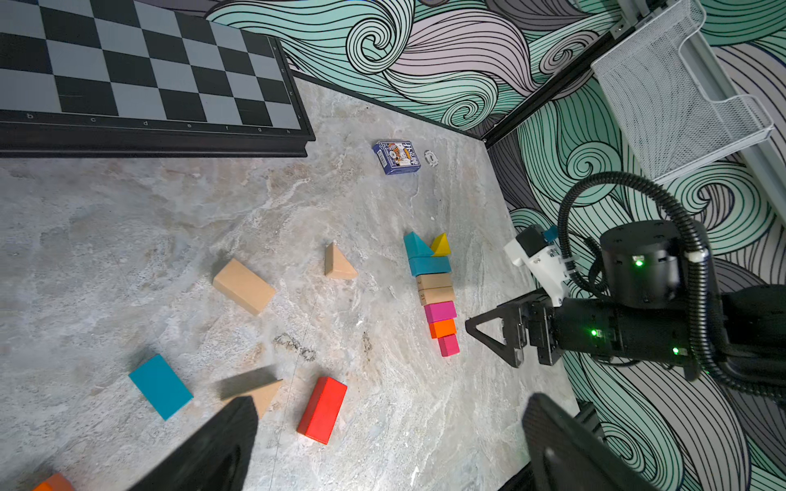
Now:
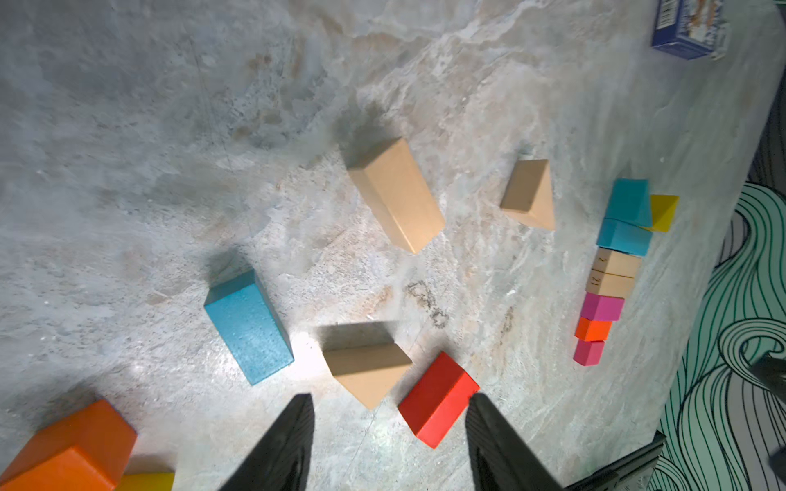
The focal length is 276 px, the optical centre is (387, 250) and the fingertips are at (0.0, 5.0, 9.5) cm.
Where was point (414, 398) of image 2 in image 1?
[305, 416]
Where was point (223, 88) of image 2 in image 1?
[132, 269]
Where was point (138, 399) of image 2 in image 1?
[83, 468]
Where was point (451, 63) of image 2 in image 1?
[262, 219]
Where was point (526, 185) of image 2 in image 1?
[329, 258]
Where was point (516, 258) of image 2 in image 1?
[352, 300]
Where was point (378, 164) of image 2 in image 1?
[222, 273]
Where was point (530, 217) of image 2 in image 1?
[338, 273]
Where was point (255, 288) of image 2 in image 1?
[163, 364]
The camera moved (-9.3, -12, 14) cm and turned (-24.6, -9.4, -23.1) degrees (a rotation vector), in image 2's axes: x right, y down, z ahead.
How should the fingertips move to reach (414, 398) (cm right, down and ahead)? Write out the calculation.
In image 1: (305, 416)
Lens distortion: small
With the camera's turn undone = (305, 416) rotated by (24.6, 9.4, 23.1) degrees = (331, 252)
Disparity in y = 252 - 398 = -146 px
Pixels from centre = 252 - 250 = 2 px
Depth = (focal length * move down - pixels from centre * move ahead) / disparity = (276 * (-12) - 2 * 14) / (-146) = (-3312 - 28) / (-146) = -3340 / (-146) = 22.9 cm
Right of the camera ~ 2.2 cm
Down from the camera ~ 11.5 cm
Offset = (right, down, depth) - fingertips = (2.2, 11.5, 22.9) - (0.0, 5.0, 9.5) = (2.2, 6.5, 13.4) cm
Would the fingertips close on that exact spot? no
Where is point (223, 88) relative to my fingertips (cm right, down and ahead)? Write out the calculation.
In image 1: (132, 269)
Lens distortion: small, but non-square pixels can throw off triangulation
Depth by eye ~ 13.4 cm
Right of the camera ~ -8.0 cm
Down from the camera ~ -7.4 cm
Offset = (right, down, depth) - fingertips = (-8.0, -7.4, 13.4) - (0.0, 5.0, 9.5) = (-8.0, -12.4, 3.9) cm
Would the fingertips close on that exact spot? no
